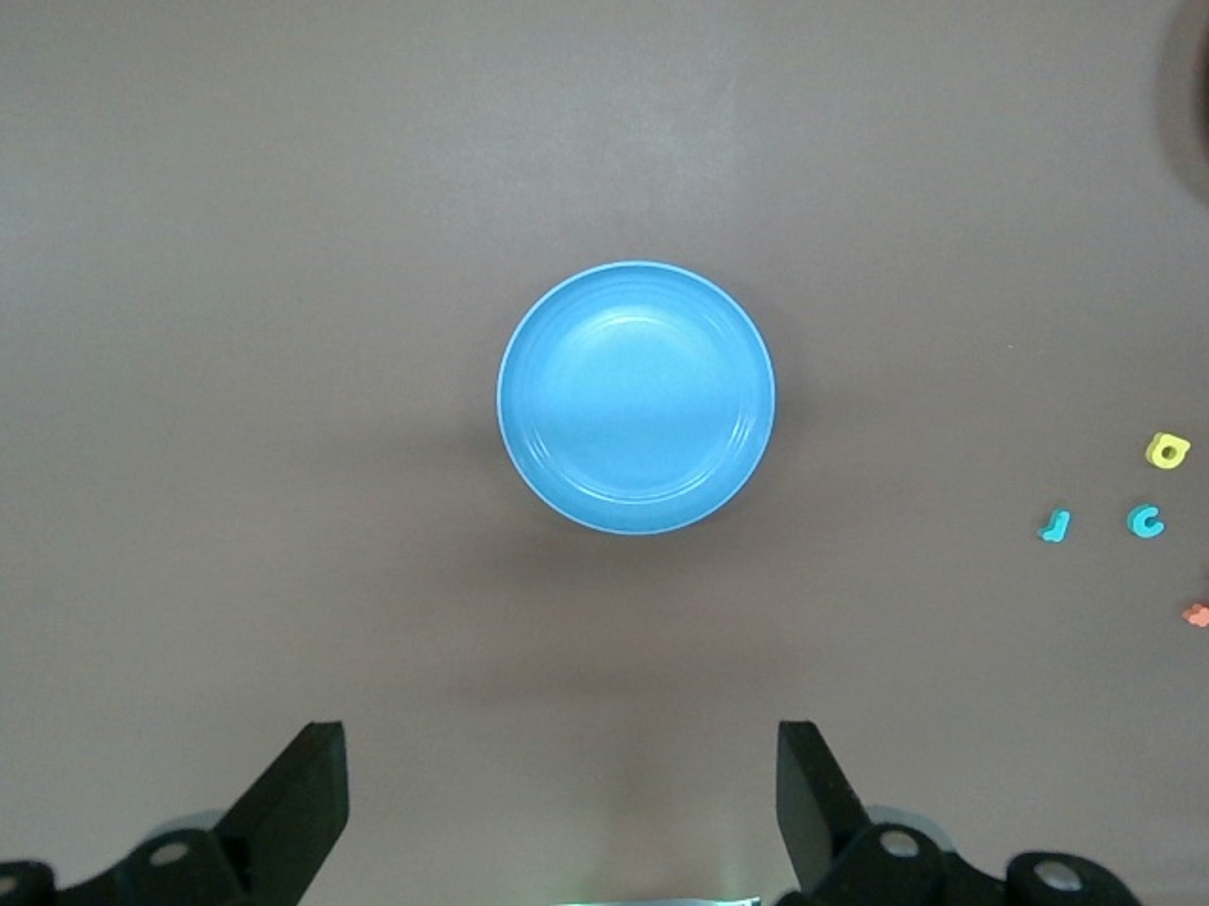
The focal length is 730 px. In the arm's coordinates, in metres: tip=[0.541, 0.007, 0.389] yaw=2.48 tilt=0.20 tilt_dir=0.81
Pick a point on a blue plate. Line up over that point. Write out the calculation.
Blue plate: at (635, 401)
Where the gripper would land: (605, 395)
Gap right in the picture ≈ 0.021 m
Gap up in the picture ≈ -0.005 m
Picture right, in the arm's axes = (cos(yaw), sin(yaw)) = (cos(2.48), sin(2.48)) = (-0.789, 0.614)
Picture up, in the arm's axes = (-sin(yaw), cos(yaw)) = (-0.614, -0.789)
Move = gap right · picture right + gap up · picture up = 0.021 · (-0.789, 0.614) + (-0.005) · (-0.614, -0.789) = (-0.013, 0.017) m
Goal = tip + move = (0.541, 0.007) + (-0.013, 0.017) = (0.528, 0.024) m
Length of the move = √((-0.013)² + 0.017²) = 0.021 m
Lined up already (within 0.02 m)? 0.021 ≥ 0.02, so no
